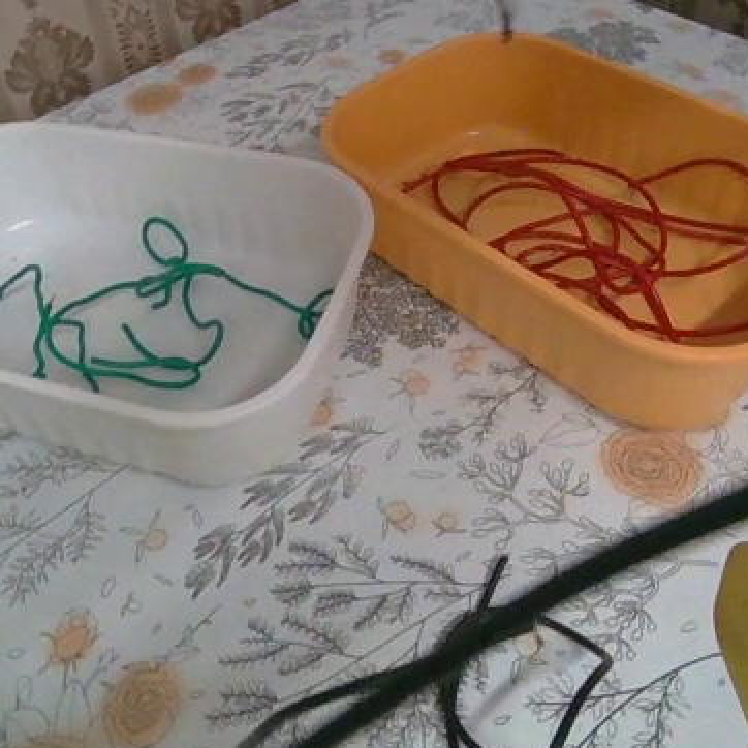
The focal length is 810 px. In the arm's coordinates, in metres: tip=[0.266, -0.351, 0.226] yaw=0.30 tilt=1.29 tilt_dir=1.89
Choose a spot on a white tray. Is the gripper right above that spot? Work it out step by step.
White tray: at (238, 432)
Going straight down, the gripper lands: below the image
Error right in the image: about -0.038 m
Error up in the image: about 0.141 m
Image right, in the arm's axes = (cos(yaw), sin(yaw)) = (cos(0.30), sin(0.30)) = (0.955, 0.296)
Image up, in the arm's axes = (-sin(yaw), cos(yaw)) = (-0.296, 0.955)
Move = error right * image right + error up * image up = -0.038 * (0.955, 0.296) + 0.141 * (-0.296, 0.955) = (-0.078, 0.123) m
Target = tip + move = (0.266, -0.351) + (-0.078, 0.123) = (0.188, -0.228) m
Distance to move = sqrt((-0.078)^2 + 0.123^2) = 0.146 m
Lined up (within 0.02 m)? 0.146 >= 0.02, so no
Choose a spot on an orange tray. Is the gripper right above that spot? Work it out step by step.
Orange tray: at (649, 383)
Going straight down, the gripper lands: below the image
Error right in the image: about 0.120 m
Error up in the image: about 0.162 m
Image right, in the arm's axes = (cos(yaw), sin(yaw)) = (cos(0.30), sin(0.30)) = (0.955, 0.296)
Image up, in the arm's axes = (-sin(yaw), cos(yaw)) = (-0.296, 0.955)
Move = error right * image right + error up * image up = 0.120 * (0.955, 0.296) + 0.162 * (-0.296, 0.955) = (0.067, 0.190) m
Target = tip + move = (0.266, -0.351) + (0.067, 0.190) = (0.333, -0.161) m
Distance to move = sqrt(0.067^2 + 0.190^2) = 0.201 m
Lined up (within 0.02 m)? 0.201 >= 0.02, so no
